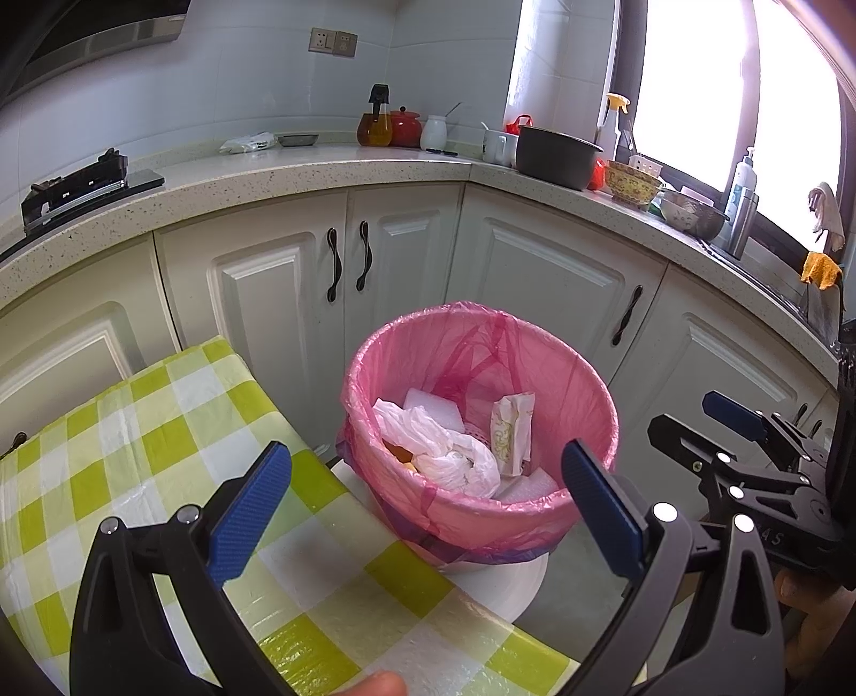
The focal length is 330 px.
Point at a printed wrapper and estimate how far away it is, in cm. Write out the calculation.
Location: (511, 429)
Opposite edges: (507, 479), (513, 394)
Apparent size = sqrt((513 - 507)**2 + (479 - 394)**2) = 85 px
True size ~ 9.5 cm
Depth = focal length * true size / apparent size = 330 * 9.5 / 85 = 36.9 cm
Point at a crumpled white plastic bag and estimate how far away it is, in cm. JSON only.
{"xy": [444, 450], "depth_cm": 30.1}
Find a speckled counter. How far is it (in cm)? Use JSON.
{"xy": [321, 172], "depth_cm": 37.3}
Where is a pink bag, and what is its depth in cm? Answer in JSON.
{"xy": [482, 528], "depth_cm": 18.8}
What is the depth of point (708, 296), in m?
0.41
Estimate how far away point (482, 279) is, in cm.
73.5
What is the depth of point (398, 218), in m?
0.58
